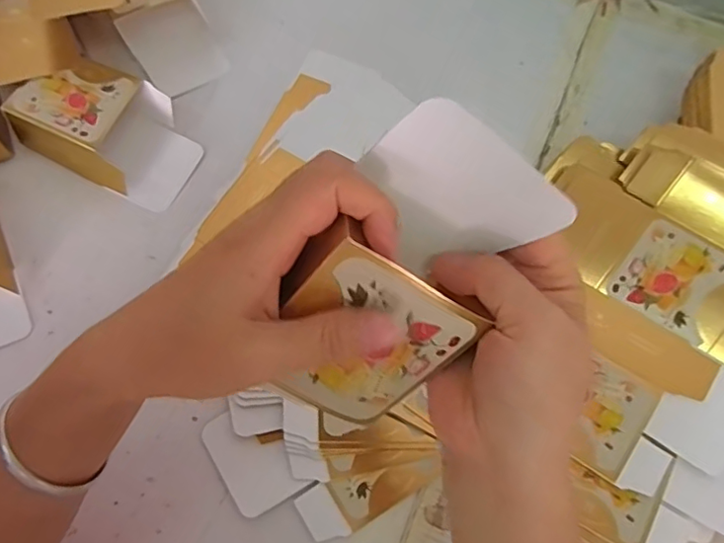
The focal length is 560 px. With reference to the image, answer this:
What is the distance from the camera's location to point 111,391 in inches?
8.16

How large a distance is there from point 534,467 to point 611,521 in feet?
0.631

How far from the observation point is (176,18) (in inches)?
19.29

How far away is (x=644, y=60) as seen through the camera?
540 millimetres

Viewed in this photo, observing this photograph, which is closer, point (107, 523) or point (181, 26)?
point (107, 523)

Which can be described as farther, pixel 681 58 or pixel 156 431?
pixel 681 58

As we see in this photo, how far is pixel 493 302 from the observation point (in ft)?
0.715

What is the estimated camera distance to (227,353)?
0.643 feet

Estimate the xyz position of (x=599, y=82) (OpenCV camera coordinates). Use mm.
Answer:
(204, -164, 527)

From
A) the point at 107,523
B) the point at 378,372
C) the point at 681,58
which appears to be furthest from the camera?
the point at 681,58

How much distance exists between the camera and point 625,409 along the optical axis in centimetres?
37.9

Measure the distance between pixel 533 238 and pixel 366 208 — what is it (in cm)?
6.6

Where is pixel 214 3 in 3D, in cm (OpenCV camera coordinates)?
(-13.7, -24.6, 52.0)

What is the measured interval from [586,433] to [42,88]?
0.459 metres

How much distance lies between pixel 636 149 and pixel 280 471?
33.4 cm

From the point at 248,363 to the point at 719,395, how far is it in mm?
331

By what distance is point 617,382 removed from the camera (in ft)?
1.264

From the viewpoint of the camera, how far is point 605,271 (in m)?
0.407

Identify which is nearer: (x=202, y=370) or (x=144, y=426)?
(x=202, y=370)

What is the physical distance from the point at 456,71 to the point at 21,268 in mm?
404

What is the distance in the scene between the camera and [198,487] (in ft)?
1.175

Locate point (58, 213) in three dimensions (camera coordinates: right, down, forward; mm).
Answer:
(-238, -45, 422)

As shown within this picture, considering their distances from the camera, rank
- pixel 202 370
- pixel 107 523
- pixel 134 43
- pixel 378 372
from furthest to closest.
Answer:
1. pixel 134 43
2. pixel 107 523
3. pixel 378 372
4. pixel 202 370
